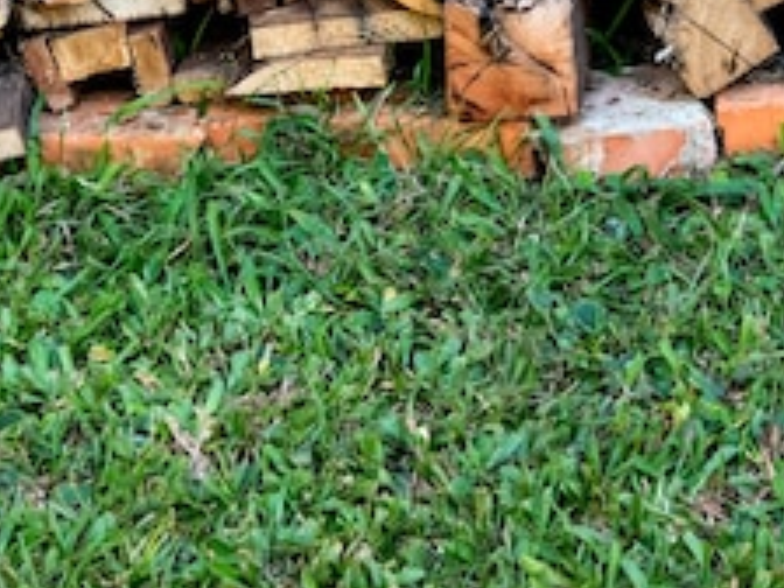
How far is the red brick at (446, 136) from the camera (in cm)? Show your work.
Edge pixels: (329, 126), (538, 153)
Real span ≈ 33.7 cm
Apparent span = sqrt((538 - 329)^2 + (153 - 126)^2) = 211 px
Focal length ≈ 2110 px
Depth = focal length * real span / apparent span = 2110 * 33.7 / 211 = 337.0 cm
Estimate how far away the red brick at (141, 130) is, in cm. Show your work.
Edge pixels: (36, 132), (263, 136)
Real span ≈ 36.7 cm
Apparent span = sqrt((263 - 36)^2 + (136 - 132)^2) = 227 px
Depth = focal length * real span / apparent span = 2110 * 36.7 / 227 = 341.1 cm
